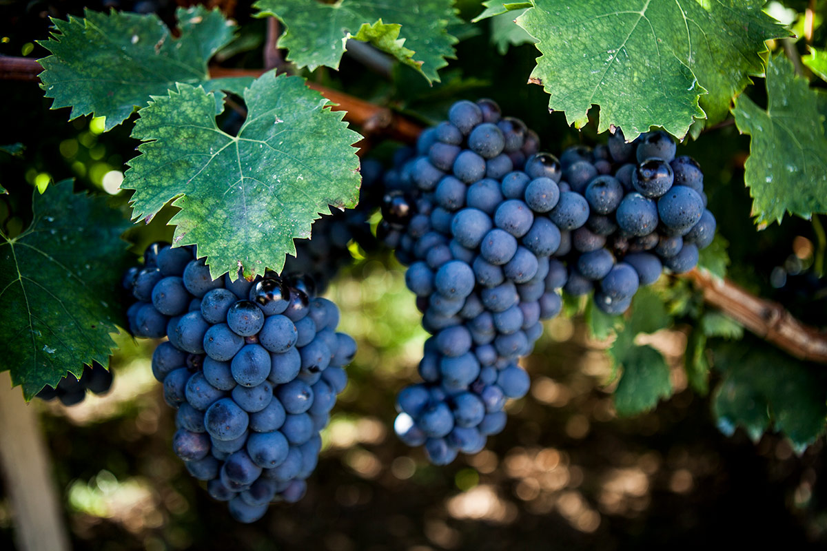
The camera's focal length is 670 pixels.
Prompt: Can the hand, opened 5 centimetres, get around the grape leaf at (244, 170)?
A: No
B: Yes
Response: A

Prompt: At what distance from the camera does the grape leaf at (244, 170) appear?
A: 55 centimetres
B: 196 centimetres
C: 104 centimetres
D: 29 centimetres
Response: D

